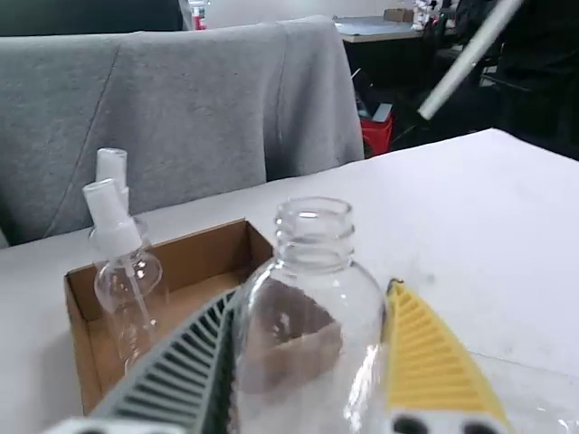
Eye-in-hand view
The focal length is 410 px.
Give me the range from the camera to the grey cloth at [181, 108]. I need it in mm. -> Roughly 466mm
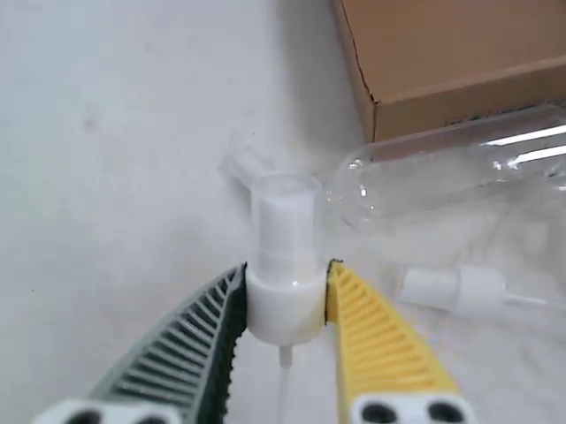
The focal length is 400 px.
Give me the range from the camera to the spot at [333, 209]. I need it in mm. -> Roughly 197mm
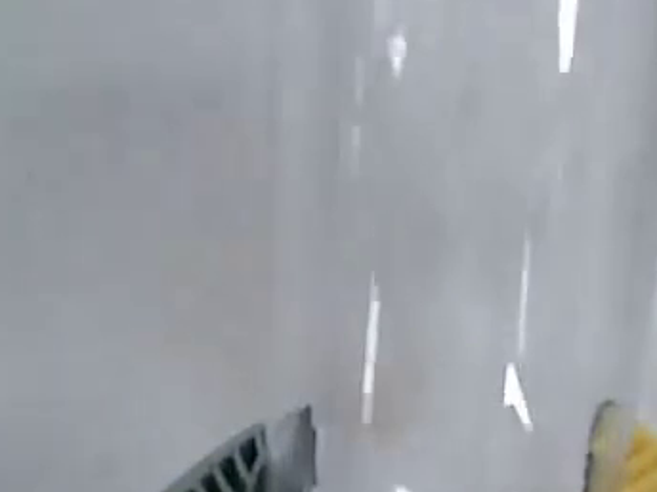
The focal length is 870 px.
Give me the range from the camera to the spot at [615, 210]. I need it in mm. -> Roughly 147mm
